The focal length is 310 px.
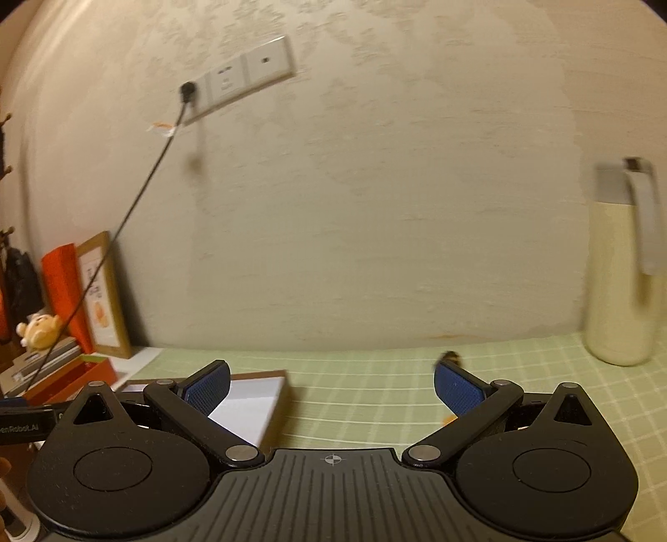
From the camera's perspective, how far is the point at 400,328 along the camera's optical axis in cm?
51.9

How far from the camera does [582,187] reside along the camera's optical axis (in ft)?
1.135

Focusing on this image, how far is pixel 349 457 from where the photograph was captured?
0.057 metres

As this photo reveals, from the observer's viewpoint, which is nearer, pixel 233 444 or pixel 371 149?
pixel 233 444

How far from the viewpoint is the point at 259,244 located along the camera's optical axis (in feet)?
1.818

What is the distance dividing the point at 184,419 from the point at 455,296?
1.527 feet

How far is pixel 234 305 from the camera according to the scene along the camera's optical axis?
0.617 metres

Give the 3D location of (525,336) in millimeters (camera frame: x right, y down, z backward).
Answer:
(319, 81, -449)

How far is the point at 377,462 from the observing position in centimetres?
5.5

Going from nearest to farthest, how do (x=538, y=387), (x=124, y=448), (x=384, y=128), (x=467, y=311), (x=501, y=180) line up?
(x=124, y=448) → (x=538, y=387) → (x=501, y=180) → (x=384, y=128) → (x=467, y=311)

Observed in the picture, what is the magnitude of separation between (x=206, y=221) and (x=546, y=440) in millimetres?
629

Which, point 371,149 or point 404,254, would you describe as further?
point 404,254

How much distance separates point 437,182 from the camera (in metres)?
0.427

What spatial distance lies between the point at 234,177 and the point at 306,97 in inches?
7.65

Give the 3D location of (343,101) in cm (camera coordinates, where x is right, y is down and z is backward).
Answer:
(1.4, -29.3, -42.7)

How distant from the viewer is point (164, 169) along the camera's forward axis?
570 millimetres

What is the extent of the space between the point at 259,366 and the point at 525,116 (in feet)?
1.963
